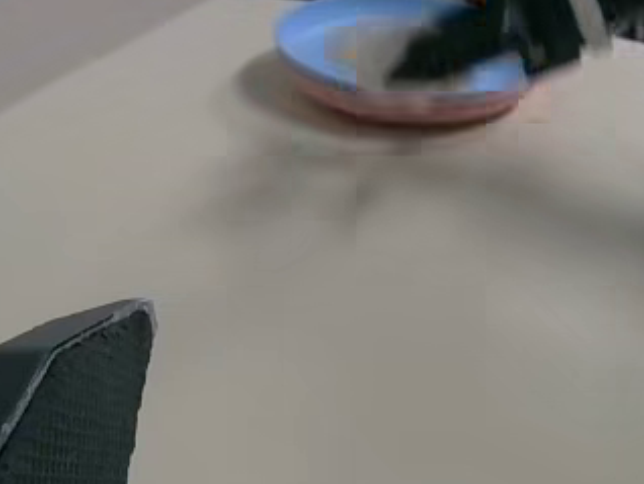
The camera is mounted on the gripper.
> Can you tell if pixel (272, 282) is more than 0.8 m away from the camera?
no
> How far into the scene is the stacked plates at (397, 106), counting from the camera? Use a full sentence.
Seen from the camera, the stacked plates at (397, 106) lie at a depth of 0.489 m.
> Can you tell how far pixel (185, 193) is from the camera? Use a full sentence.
The distance from the camera to pixel (185, 193) comes out to 0.443 m.
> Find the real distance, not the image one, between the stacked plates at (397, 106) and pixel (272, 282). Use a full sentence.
A straight line from the stacked plates at (397, 106) to pixel (272, 282) would be 0.171 m long.
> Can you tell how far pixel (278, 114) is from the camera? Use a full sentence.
The photo places pixel (278, 114) at a depth of 0.532 m.
